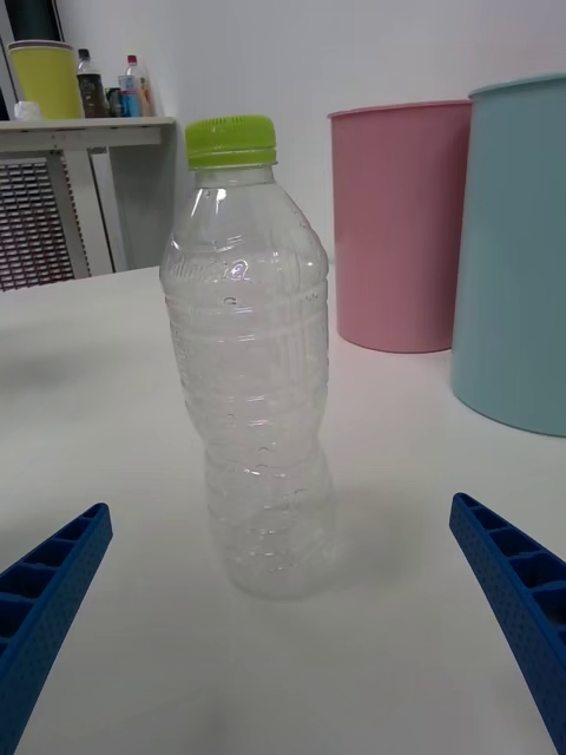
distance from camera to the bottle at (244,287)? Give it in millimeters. About 152 millimetres
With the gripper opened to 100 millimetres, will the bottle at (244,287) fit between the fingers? Yes
